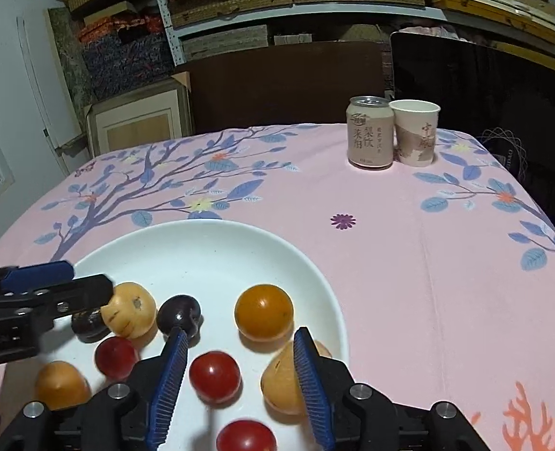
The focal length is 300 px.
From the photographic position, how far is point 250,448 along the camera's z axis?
0.111 m

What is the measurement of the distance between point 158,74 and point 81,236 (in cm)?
126.5

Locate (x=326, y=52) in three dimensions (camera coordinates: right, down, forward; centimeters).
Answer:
(21.5, -70.0, 104.8)

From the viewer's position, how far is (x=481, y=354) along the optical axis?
0.159 m

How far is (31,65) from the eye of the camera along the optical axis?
0.940 m

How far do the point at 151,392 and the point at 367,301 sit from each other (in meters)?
0.181

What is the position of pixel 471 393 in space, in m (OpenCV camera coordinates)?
(0.131, 0.101, 0.139)

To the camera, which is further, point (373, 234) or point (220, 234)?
point (373, 234)

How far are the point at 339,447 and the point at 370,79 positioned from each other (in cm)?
125.3

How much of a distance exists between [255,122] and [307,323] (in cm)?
118.6

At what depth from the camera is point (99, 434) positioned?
0.048 metres

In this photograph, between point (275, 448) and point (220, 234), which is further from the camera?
point (220, 234)

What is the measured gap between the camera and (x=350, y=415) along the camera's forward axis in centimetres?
6.8

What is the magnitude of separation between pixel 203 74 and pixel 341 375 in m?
1.353

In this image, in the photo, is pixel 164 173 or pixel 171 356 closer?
pixel 171 356

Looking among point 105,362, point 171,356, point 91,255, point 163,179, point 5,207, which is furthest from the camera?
point 5,207

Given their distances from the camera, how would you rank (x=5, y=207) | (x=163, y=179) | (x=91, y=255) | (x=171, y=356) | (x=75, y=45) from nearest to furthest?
1. (x=171, y=356)
2. (x=91, y=255)
3. (x=163, y=179)
4. (x=5, y=207)
5. (x=75, y=45)

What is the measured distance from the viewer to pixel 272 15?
1.006 m

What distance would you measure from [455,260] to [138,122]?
1431 millimetres

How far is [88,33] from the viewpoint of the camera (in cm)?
115.7

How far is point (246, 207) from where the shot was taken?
0.344 m

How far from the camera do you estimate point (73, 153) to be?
4.357 feet

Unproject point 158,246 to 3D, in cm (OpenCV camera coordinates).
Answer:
(-10.9, 1.9, 25.9)
